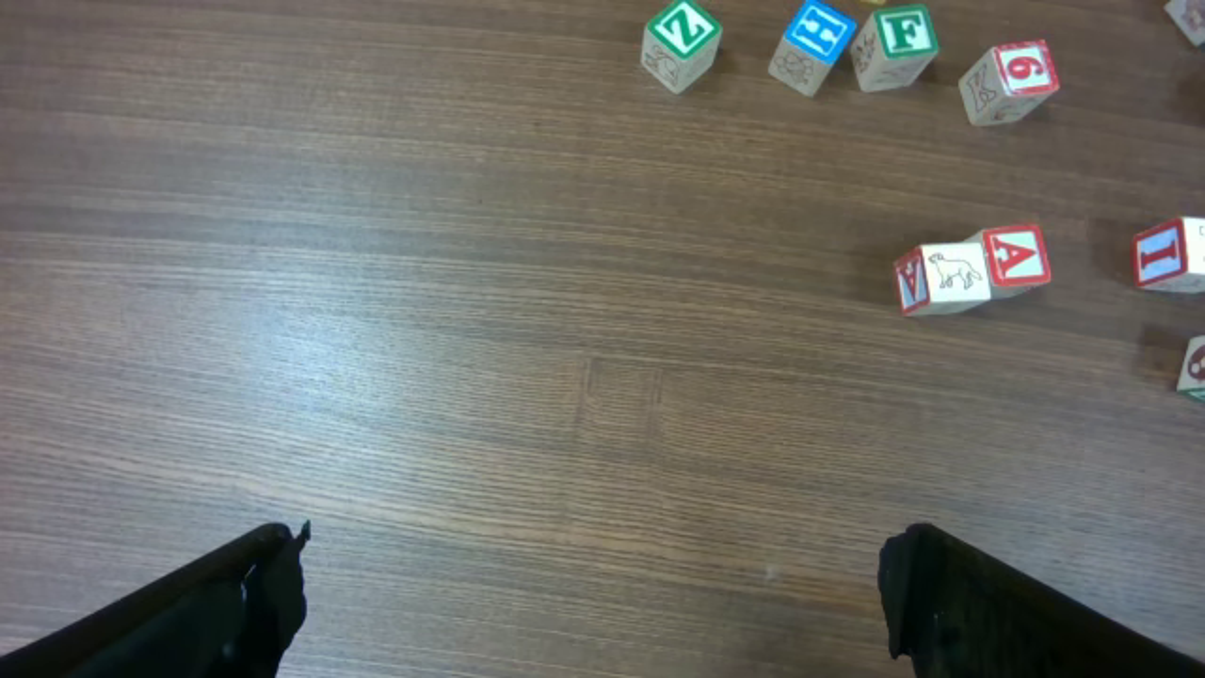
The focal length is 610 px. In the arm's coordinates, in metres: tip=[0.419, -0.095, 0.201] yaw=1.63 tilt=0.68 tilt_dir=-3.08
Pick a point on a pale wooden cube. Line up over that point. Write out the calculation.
Pale wooden cube: at (1010, 81)
Spot straight below the gripper: (600, 503)
Gap right in the picture ≈ 0.207 m
Gap up in the picture ≈ 0.212 m
Picture right, in the arm's axes = (cos(yaw), sin(yaw)) = (cos(1.63), sin(1.63)) = (-0.059, 0.998)
Picture up, in the arm's axes = (-sin(yaw), cos(yaw)) = (-0.998, -0.059)
Move = gap right × picture right + gap up × picture up = 0.207 × (-0.059, 0.998) + 0.212 × (-0.998, -0.059) = (-0.224, 0.194) m
New position = tip + move = (0.419, -0.095) + (-0.224, 0.194) = (0.195, 0.099) m
Length of the move = √((-0.224)² + 0.194²) = 0.296 m
Lined up before moving (within 0.02 m)? 0.296 ≥ 0.02, so no
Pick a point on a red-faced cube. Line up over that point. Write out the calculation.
Red-faced cube: at (1170, 245)
Spot straight below the gripper: (600, 503)
Gap right in the picture ≈ 0.280 m
Gap up in the picture ≈ 0.128 m
Picture right, in the arm's axes = (cos(yaw), sin(yaw)) = (cos(1.63), sin(1.63)) = (-0.059, 0.998)
Picture up, in the arm's axes = (-sin(yaw), cos(yaw)) = (-0.998, -0.059)
Move = gap right × picture right + gap up × picture up = 0.280 × (-0.059, 0.998) + 0.128 × (-0.998, -0.059) = (-0.144, 0.272) m
New position = tip + move = (0.419, -0.095) + (-0.144, 0.272) = (0.275, 0.177) m
Length of the move = √((-0.144)² + 0.272²) = 0.308 m
Lined up before moving (within 0.02 m)? 0.308 ≥ 0.02, so no
